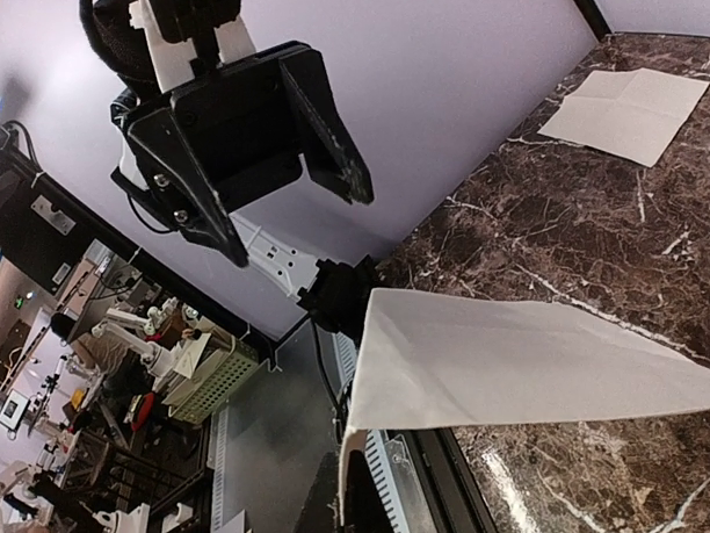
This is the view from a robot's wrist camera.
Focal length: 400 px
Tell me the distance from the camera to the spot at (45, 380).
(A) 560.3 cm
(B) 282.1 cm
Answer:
(B) 282.1 cm
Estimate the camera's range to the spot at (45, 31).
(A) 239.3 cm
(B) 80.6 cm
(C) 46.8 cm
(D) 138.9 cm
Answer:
(C) 46.8 cm
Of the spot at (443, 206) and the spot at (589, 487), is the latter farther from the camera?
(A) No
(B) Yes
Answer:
(A) No
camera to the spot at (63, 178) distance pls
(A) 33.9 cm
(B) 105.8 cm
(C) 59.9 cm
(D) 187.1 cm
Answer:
(C) 59.9 cm
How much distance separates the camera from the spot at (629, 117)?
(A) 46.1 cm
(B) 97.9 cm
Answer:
(A) 46.1 cm
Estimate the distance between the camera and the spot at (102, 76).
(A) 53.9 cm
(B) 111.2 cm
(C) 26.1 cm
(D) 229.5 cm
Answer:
(A) 53.9 cm
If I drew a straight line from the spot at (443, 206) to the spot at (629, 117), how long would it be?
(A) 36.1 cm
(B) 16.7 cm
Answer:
(A) 36.1 cm
